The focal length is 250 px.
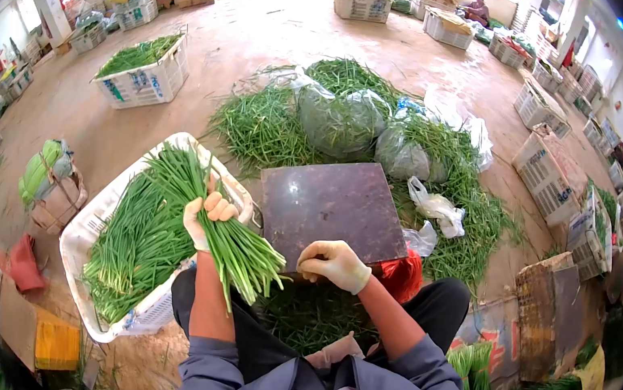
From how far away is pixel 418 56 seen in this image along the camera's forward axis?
2014 millimetres

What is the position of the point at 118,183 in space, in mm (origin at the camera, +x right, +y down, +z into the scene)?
(-671, -48, 676)

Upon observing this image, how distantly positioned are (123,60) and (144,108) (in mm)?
410

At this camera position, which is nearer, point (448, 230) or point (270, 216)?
point (270, 216)

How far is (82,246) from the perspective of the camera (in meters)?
0.636

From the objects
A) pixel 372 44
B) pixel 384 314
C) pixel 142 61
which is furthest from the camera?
pixel 372 44

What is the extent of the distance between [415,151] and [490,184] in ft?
2.216

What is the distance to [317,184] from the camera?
33.28 inches

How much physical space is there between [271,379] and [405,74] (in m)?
2.126

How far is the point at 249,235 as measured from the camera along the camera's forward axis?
1.417ft

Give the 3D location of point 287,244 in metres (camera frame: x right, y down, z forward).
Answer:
(-0.070, 0.146, 0.722)

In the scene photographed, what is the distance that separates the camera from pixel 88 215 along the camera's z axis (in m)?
0.649

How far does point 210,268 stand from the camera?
16.83 inches

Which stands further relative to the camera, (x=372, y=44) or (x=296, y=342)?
(x=372, y=44)

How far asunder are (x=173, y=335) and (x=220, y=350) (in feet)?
1.957

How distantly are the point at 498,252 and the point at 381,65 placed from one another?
1633 millimetres

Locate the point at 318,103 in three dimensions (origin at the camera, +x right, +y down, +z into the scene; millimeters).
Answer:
(35, -408, 1054)

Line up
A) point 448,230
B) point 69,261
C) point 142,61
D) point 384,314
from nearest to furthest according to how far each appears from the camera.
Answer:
1. point 384,314
2. point 69,261
3. point 448,230
4. point 142,61

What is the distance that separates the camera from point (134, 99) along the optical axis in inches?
51.18

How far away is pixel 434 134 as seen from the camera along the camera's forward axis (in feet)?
3.420

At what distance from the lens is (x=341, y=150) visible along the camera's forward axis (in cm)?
117.1

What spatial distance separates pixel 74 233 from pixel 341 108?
1218 mm

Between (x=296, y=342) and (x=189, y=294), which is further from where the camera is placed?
(x=296, y=342)
